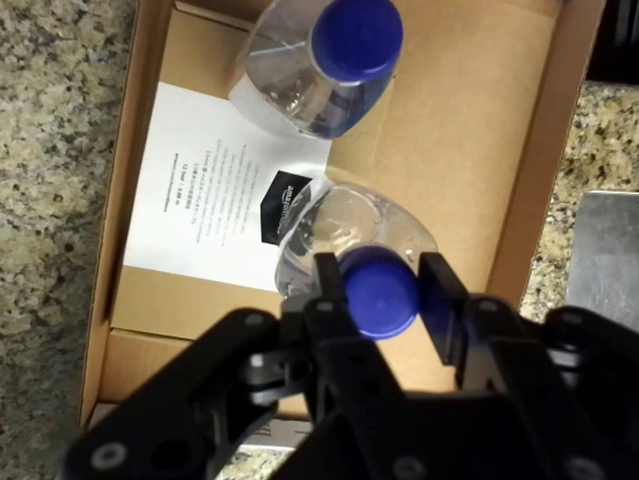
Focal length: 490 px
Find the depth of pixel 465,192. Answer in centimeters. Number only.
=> 42.1
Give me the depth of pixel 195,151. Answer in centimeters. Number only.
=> 33.4
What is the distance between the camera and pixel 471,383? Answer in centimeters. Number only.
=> 12.6
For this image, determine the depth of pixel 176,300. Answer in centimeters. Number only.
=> 34.9
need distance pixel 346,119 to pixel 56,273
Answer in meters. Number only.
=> 0.262
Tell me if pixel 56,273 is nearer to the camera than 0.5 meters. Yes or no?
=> Yes
